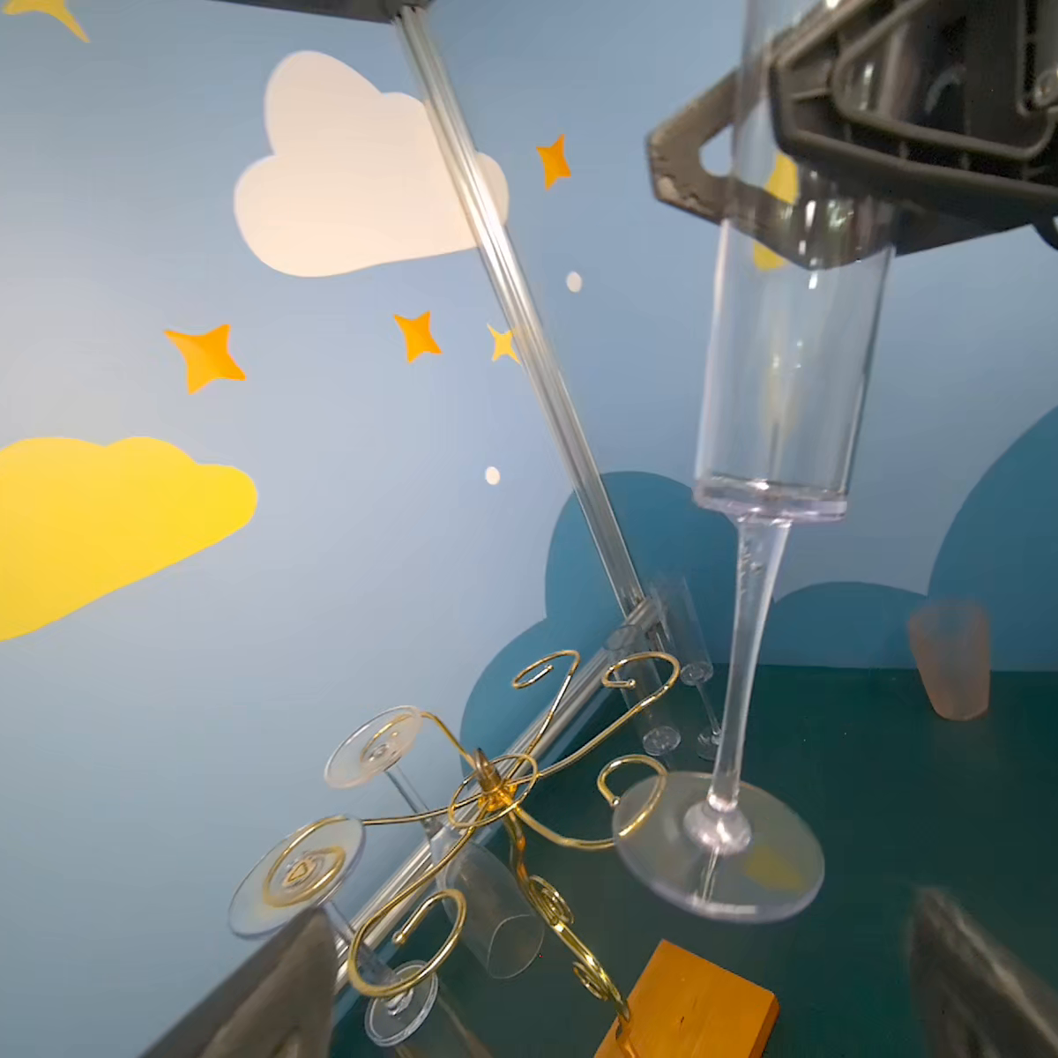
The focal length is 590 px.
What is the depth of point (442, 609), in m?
0.75
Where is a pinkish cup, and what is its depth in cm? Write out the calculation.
Pixel: (949, 659)
Edge pixels: (948, 599), (951, 720)
Apparent span = sqrt((951 - 948)**2 + (720 - 599)**2) = 121 px
Actual span ~ 13.1 cm
Distance from the camera = focal length * actual span / apparent span = 590 * 13.1 / 121 = 63.9 cm
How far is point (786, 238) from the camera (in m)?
0.15
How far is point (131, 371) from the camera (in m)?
0.51
